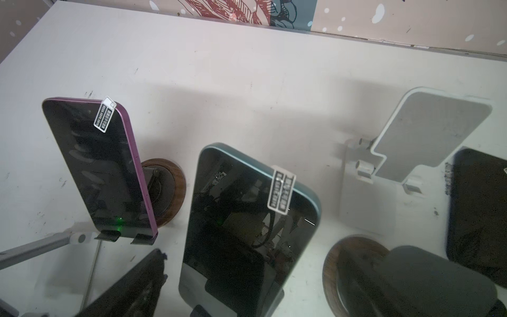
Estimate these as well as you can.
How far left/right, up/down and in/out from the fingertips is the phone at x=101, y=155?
138 millimeters left; 16 millimeters up; 81 millimeters forward.
